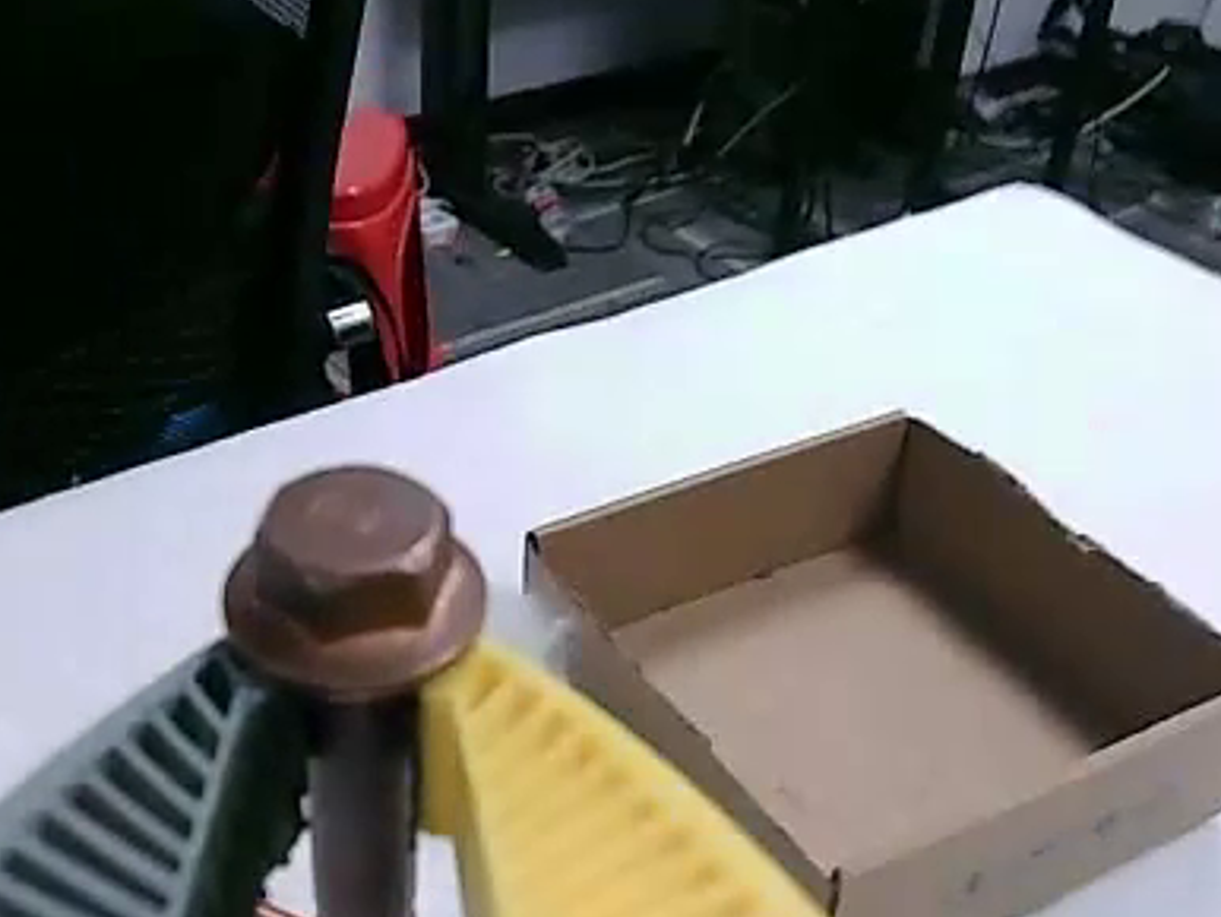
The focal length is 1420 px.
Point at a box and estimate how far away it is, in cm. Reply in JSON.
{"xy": [1064, 782], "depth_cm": 34.8}
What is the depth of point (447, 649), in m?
0.11
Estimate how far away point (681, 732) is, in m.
0.37
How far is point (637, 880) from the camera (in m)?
0.10
